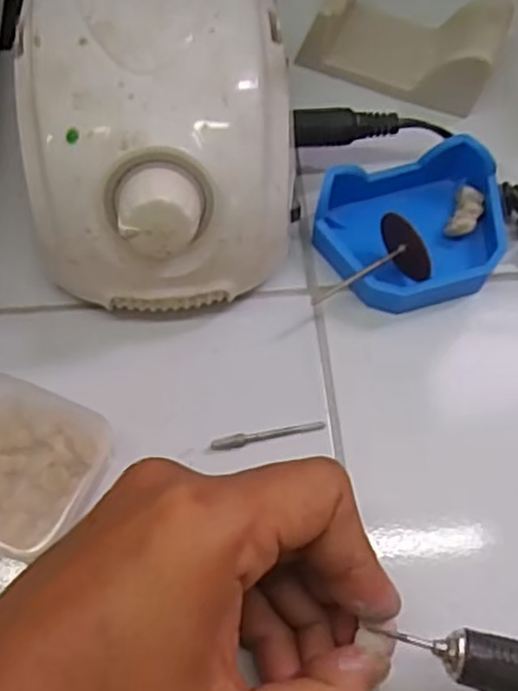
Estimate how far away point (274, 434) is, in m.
0.256
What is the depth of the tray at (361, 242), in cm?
28.4
